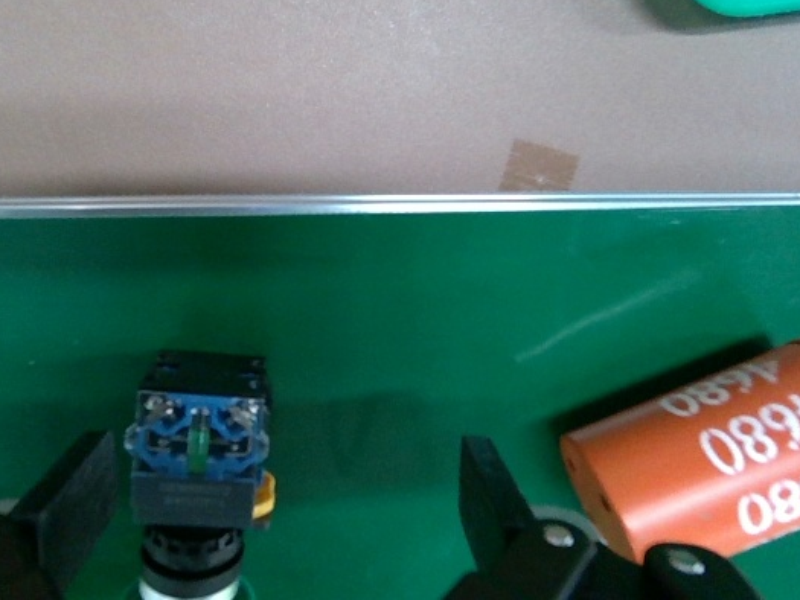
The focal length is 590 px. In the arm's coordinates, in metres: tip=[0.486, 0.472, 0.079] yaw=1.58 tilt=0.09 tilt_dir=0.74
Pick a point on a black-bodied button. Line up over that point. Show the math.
Black-bodied button: at (201, 456)
Going straight down, the gripper lands at: (292, 420)
Offset right in the picture ≈ -0.023 m
Offset up in the picture ≈ 0.006 m (as if seen from straight overhead; perspective puts the point's pixel below the landing spot)
Picture right, in the arm's axes = (cos(yaw), sin(yaw)) = (cos(1.58), sin(1.58)) = (-0.009, 1.000)
Picture up, in the arm's axes = (-sin(yaw), cos(yaw)) = (-1.000, -0.009)
Move = offset right × picture right + offset up × picture up = -0.023 × (-0.009, 1.000) + 0.006 × (-1.000, -0.009) = (-0.006, -0.023) m
Goal = tip + move = (0.486, 0.472) + (-0.006, -0.023) = (0.480, 0.449) m
Length of the move = √((-0.006)² + (-0.023)²) = 0.024 m
Lined up before moving (within 0.02 m)? 0.024 ≥ 0.02, so no
